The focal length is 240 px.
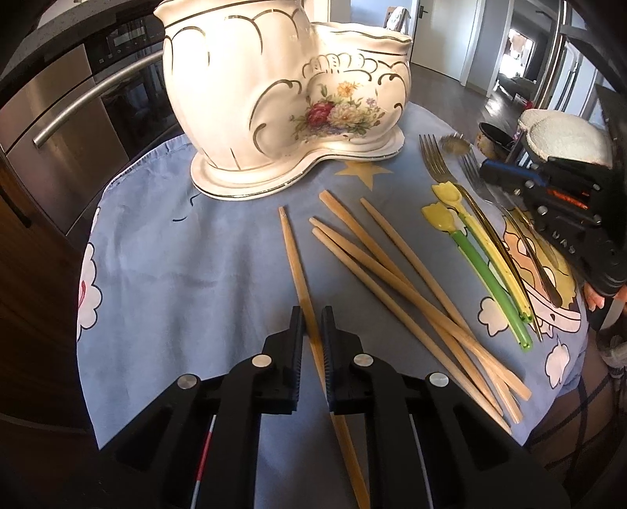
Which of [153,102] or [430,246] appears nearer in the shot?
[430,246]

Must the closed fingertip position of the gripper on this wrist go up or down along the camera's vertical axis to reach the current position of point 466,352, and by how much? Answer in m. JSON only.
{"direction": "down", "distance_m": 0.022}

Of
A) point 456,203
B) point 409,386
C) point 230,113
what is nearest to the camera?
point 409,386

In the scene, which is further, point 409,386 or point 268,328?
point 268,328

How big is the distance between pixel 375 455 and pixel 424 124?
31.8 cm

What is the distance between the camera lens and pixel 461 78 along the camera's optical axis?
84.24 inches

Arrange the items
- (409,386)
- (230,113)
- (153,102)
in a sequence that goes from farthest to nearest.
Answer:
(153,102) > (230,113) > (409,386)

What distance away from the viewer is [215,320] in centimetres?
12.3

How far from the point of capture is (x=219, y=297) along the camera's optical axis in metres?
0.130

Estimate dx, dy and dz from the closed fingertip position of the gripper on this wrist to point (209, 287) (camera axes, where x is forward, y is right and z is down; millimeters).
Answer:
(3, -60, -17)

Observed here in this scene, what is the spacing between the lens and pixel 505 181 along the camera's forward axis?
13.7 cm

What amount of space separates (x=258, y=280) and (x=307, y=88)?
0.372ft

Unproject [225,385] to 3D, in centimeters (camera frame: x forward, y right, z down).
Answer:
(6.3, -2.6, 3.9)

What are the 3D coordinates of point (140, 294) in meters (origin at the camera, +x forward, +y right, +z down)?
(0.126, -0.109, 0.024)

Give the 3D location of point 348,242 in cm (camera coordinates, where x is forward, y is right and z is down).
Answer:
(15.1, 2.4, -0.9)

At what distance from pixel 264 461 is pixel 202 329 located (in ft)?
0.259

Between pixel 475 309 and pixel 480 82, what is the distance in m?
3.770

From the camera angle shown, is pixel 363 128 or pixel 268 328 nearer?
pixel 268 328

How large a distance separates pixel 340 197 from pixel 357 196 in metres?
0.014

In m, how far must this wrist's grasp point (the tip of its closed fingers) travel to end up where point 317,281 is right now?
0.023

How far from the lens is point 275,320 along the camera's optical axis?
0.126 meters

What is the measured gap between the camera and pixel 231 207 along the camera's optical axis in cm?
16.6

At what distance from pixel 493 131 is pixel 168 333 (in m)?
1.319

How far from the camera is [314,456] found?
0.088 metres

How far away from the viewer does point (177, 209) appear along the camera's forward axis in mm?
162

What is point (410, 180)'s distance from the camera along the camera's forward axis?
0.190 m

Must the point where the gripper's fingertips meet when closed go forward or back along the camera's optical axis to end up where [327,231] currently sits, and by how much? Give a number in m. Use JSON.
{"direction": "forward", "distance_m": 0.025}
